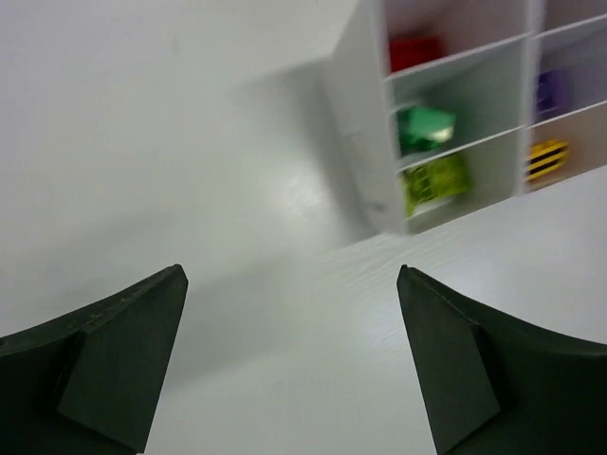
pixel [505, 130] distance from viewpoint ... 26.1 centimeters
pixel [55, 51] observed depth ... 26.1 centimeters
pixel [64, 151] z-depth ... 26.6 centimeters
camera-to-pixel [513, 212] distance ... 33.4 centimeters
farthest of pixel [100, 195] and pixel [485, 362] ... pixel [100, 195]
